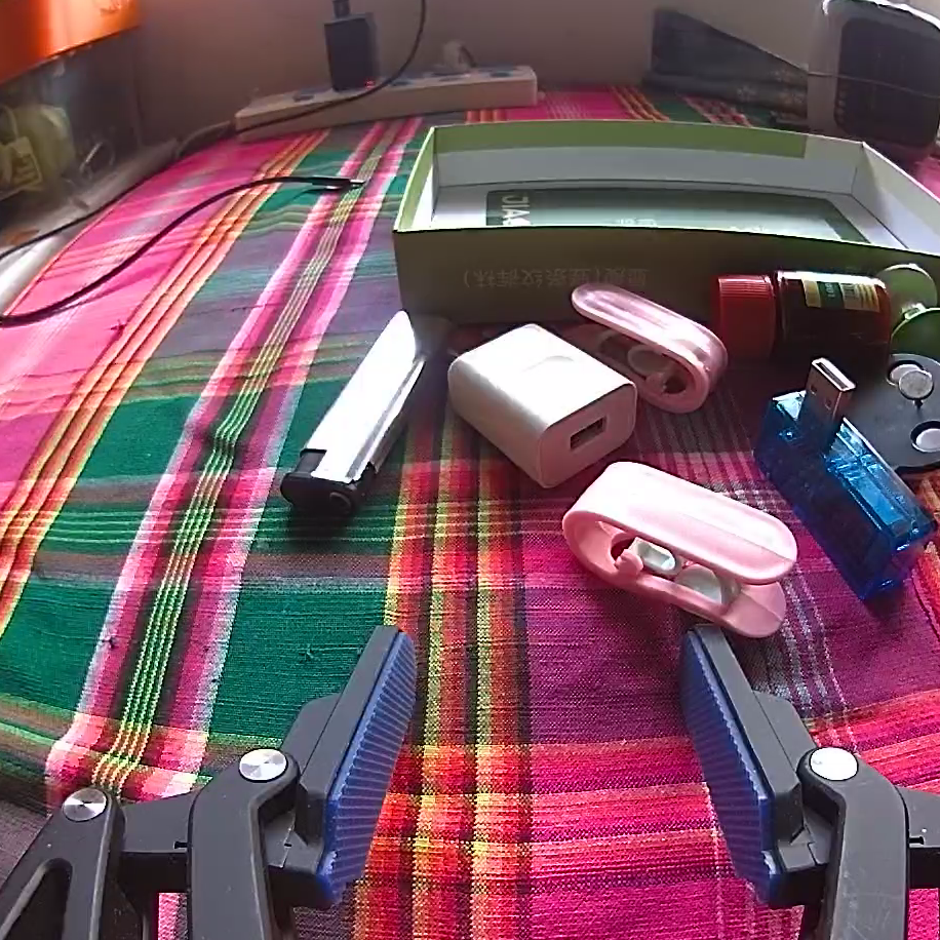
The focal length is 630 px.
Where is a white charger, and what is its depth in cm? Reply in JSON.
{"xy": [542, 404], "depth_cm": 14.9}
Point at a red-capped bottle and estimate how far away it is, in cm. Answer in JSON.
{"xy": [814, 307], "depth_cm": 17.2}
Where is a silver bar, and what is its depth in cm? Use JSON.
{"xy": [362, 425], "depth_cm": 16.2}
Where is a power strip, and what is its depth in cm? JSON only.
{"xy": [393, 96], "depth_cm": 43.2}
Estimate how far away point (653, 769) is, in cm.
10.9
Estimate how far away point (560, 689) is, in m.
0.12
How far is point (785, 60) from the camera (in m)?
0.46
